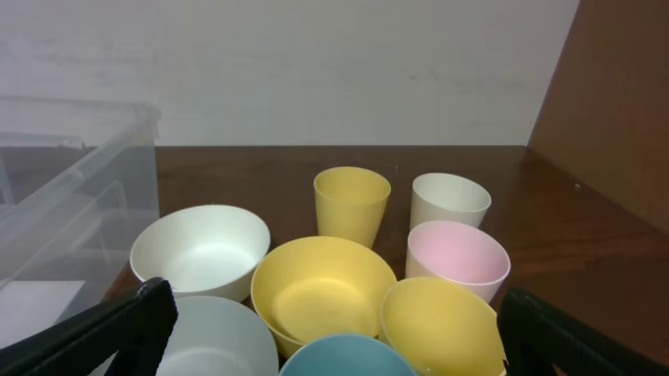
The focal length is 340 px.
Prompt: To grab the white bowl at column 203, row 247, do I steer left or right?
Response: left

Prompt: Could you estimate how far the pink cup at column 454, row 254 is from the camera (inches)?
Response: 12.1in

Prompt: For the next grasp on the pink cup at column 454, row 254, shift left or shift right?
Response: right

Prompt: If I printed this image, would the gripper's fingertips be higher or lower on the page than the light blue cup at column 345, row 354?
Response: higher

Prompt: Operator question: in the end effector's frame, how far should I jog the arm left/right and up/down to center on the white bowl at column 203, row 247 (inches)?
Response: left: 5.4in, then down: 5.3in

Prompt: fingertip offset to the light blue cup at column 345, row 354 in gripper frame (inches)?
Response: right: 0.3in, then down: 3.8in, then forward: 2.6in

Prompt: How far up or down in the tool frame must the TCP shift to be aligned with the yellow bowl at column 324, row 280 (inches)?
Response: down: 6.0in

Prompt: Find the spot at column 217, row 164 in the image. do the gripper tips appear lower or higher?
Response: lower

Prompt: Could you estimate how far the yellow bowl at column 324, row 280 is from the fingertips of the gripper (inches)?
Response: 9.7in

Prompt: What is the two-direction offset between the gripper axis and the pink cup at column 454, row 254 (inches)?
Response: right: 4.3in, then down: 4.4in

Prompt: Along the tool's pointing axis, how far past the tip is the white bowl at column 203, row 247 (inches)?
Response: 8.9in

